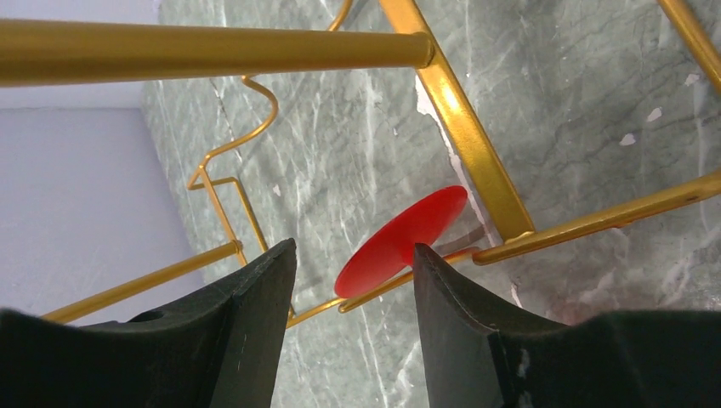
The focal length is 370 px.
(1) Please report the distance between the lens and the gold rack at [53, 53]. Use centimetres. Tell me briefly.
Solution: It's roughly 6.0 centimeters from the lens.
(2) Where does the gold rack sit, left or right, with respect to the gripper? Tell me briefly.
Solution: Left!
